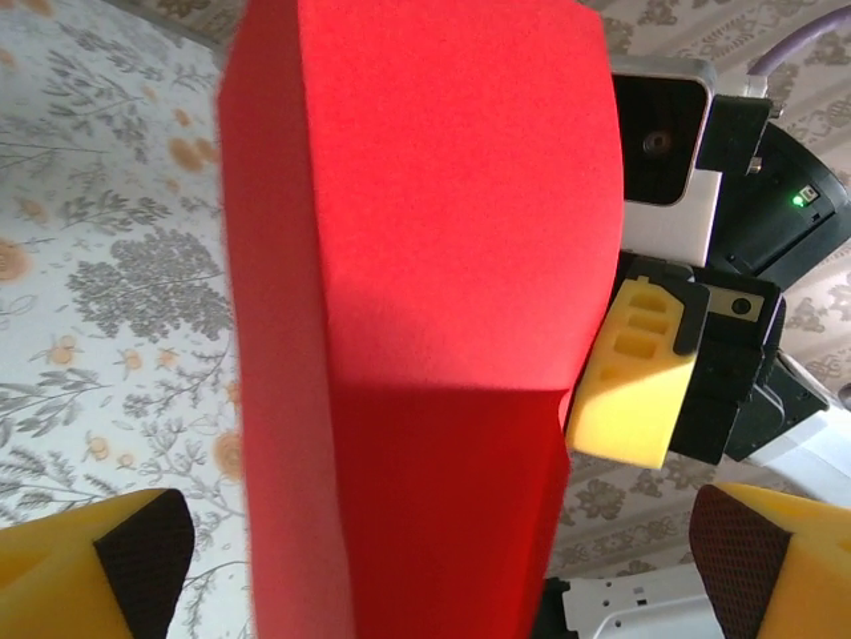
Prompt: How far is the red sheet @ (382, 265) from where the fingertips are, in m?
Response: 0.045

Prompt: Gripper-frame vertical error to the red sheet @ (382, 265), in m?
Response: 0.043 up

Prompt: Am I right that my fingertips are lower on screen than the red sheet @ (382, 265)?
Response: yes

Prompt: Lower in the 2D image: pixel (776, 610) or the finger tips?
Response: pixel (776, 610)

